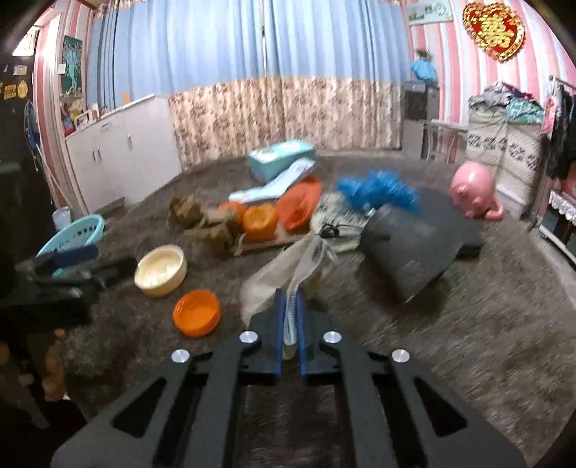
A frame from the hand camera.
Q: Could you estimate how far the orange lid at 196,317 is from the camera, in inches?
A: Maybe 6.4 inches.
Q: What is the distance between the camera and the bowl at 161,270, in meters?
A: Roughly 0.207 meters from the viewpoint.
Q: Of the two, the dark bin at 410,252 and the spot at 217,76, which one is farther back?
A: My answer is the spot at 217,76.
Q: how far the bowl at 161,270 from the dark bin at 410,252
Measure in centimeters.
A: ~23.5 centimeters
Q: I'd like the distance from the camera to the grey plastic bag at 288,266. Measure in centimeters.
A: Approximately 13.7 centimeters.
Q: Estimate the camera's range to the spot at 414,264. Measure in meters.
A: 0.140 meters, roughly.
